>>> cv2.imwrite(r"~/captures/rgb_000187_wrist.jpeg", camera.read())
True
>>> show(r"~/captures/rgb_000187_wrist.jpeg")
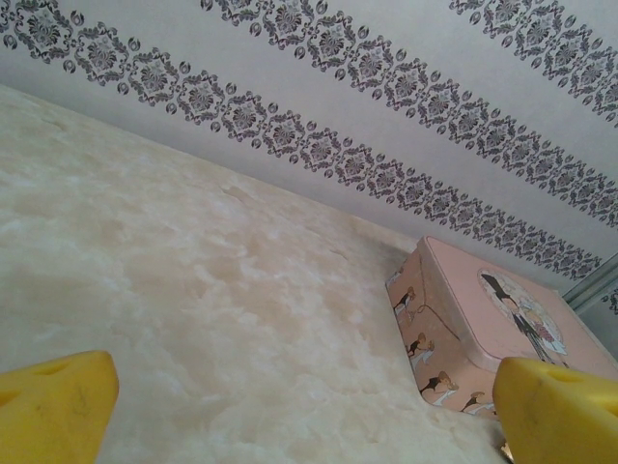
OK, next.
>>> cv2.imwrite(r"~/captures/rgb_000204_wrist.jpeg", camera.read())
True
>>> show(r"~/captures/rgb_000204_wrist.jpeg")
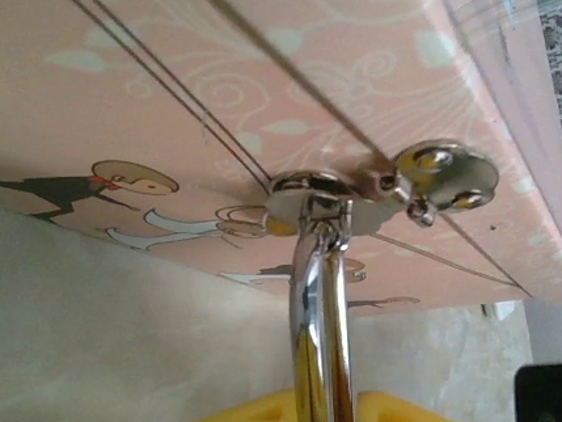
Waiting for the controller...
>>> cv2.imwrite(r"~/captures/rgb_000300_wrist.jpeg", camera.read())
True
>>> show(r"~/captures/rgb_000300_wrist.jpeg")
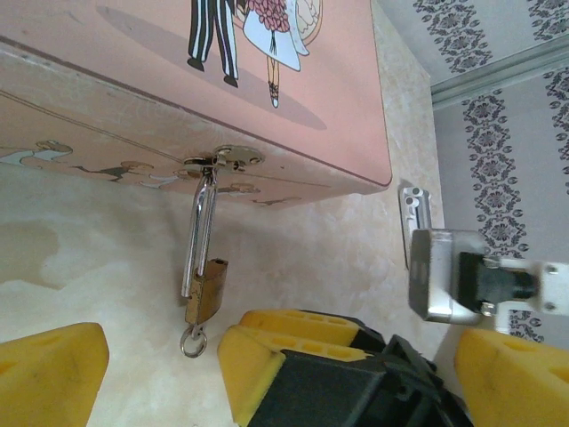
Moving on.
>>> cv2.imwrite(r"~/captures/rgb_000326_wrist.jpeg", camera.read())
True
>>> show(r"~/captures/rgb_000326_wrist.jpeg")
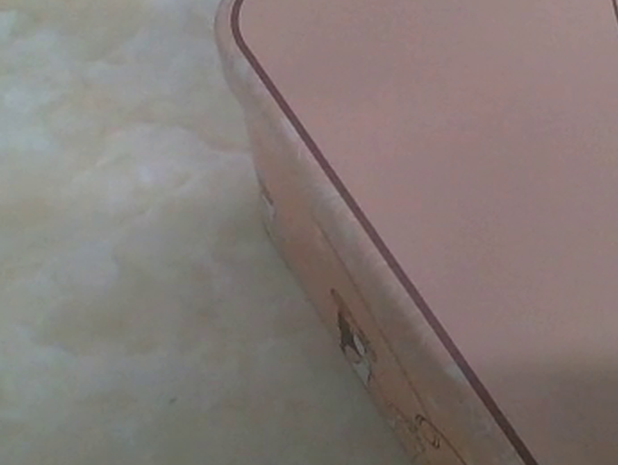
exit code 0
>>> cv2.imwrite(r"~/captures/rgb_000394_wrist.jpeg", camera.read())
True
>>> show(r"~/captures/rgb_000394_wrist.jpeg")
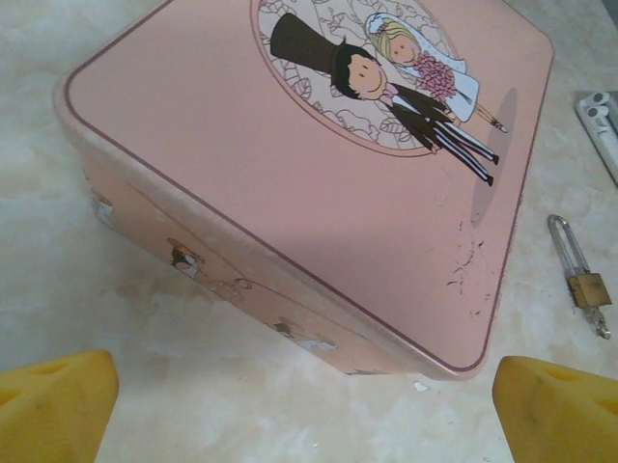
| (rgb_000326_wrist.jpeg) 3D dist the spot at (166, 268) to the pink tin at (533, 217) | 11.9 cm |
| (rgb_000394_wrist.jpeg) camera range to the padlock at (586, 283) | 29.5 cm |
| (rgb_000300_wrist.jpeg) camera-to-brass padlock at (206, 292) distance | 18.0 cm |
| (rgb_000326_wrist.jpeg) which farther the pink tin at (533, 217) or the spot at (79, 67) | the spot at (79, 67) |
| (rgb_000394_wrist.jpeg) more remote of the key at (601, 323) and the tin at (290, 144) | the key |
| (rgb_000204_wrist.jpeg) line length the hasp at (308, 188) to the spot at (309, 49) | 2.7 cm |
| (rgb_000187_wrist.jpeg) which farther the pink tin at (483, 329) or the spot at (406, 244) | the spot at (406, 244) |
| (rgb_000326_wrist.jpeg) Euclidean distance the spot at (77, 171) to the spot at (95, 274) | 3.6 cm |
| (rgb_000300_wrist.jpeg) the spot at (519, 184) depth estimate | 60.1 cm |
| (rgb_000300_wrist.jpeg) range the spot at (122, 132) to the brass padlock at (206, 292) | 9.4 cm |
